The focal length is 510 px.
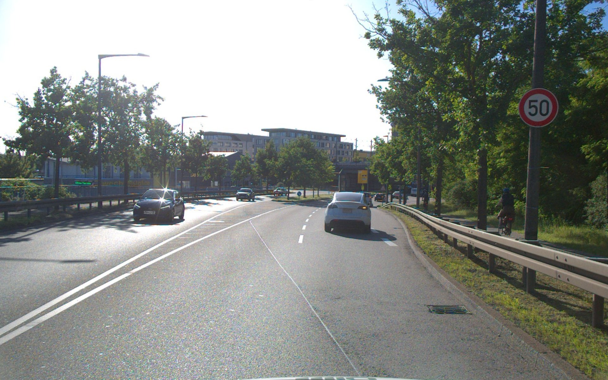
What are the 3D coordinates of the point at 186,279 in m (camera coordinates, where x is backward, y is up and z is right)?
(-8.97, -1.54, -2.14)

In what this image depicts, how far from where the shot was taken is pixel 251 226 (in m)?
23.4

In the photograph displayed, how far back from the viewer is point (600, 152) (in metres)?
22.5

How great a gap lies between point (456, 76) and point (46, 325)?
10.7 m

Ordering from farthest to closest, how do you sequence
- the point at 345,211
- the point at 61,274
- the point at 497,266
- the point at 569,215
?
1. the point at 569,215
2. the point at 345,211
3. the point at 497,266
4. the point at 61,274

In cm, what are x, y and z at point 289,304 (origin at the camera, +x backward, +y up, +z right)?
(-722, -158, -27)

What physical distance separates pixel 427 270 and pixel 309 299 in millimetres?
4145

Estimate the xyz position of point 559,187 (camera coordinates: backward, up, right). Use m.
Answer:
(-29.16, -0.02, 14.30)

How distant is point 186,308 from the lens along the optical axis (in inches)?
266

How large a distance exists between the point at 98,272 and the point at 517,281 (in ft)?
24.2

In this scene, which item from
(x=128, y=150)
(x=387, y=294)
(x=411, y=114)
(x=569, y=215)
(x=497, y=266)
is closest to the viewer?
(x=387, y=294)

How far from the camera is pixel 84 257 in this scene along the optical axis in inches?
448

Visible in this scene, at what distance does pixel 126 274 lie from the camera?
928 cm

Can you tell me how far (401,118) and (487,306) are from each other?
1840 centimetres

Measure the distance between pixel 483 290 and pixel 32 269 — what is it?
8005 millimetres

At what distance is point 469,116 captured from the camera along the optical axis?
497 inches

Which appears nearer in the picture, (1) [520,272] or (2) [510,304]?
(2) [510,304]

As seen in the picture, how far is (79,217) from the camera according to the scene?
76.9 feet

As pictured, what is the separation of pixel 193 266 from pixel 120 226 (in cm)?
1109

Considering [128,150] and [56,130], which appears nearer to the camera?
[56,130]

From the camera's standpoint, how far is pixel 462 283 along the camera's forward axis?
8.49m

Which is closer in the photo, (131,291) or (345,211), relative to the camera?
(131,291)

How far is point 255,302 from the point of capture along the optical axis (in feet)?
23.8
